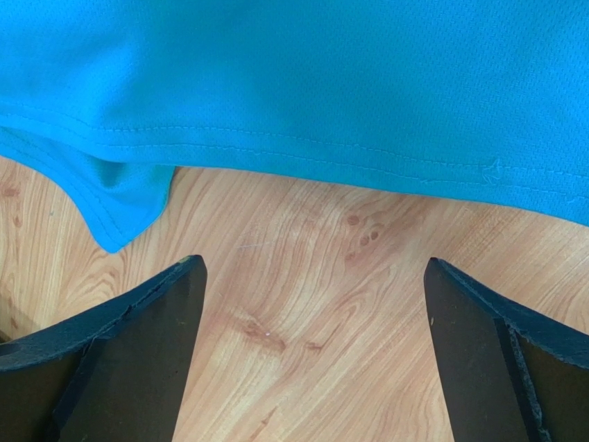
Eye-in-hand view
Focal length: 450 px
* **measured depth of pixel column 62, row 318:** 31.6 centimeters.
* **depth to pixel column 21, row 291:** 32.1 centimeters.
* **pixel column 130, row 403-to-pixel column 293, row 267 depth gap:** 12.9 centimeters.
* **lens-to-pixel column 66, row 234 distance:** 27.8 centimeters.
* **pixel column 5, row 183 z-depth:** 28.0 centimeters.
